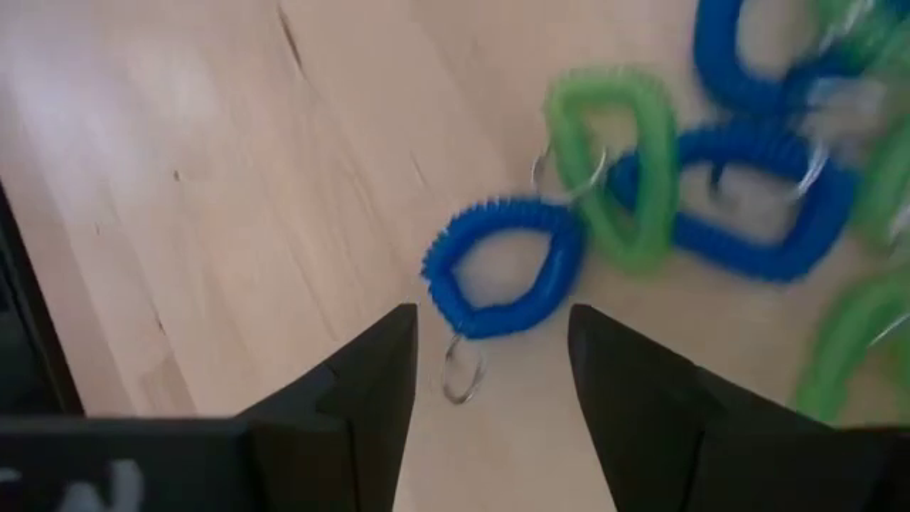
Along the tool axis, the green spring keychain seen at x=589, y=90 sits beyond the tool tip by 51 mm.
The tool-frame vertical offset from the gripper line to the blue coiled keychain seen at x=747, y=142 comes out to 42 mm up.
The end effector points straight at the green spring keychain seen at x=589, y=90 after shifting 29 mm right and 54 mm up.
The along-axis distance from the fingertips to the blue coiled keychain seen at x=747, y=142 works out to 25 mm.
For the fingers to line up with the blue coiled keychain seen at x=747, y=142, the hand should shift 64 mm right.
